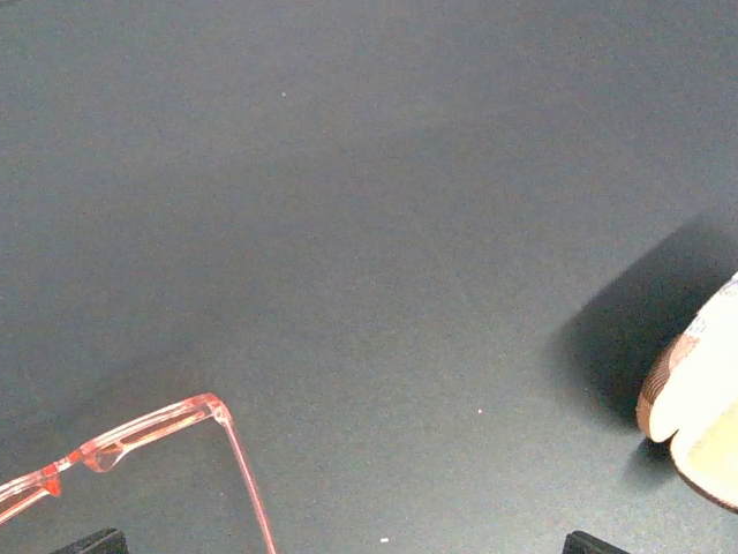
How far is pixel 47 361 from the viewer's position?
0.253m

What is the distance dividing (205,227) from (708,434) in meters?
0.300

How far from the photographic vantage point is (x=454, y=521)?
255mm

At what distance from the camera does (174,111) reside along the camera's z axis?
0.311 m

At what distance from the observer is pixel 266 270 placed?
0.285 meters

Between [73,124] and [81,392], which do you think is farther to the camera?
[73,124]

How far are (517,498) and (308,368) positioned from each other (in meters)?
0.128

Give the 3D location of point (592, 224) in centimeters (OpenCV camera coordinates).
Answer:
(14.0, -3.3, 32.3)

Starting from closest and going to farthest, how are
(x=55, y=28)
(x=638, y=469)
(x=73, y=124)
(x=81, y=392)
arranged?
1. (x=81, y=392)
2. (x=638, y=469)
3. (x=73, y=124)
4. (x=55, y=28)

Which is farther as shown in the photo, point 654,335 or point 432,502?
point 654,335

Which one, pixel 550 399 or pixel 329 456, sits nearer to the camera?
pixel 329 456

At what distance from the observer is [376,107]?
331 millimetres

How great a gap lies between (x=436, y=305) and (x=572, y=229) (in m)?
0.104

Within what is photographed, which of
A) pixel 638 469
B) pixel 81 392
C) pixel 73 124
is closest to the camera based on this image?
pixel 81 392

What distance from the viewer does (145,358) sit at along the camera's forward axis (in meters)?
0.260

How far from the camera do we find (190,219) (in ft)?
0.948

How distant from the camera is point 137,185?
0.291m

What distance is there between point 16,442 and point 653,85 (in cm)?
45.6

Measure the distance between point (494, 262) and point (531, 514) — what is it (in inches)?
5.46

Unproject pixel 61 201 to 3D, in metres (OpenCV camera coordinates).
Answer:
(-0.179, -0.044, 0.282)

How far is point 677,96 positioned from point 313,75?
0.853 feet

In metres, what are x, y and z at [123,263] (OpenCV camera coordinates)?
(-0.138, -0.008, 0.275)

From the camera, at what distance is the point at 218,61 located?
327mm
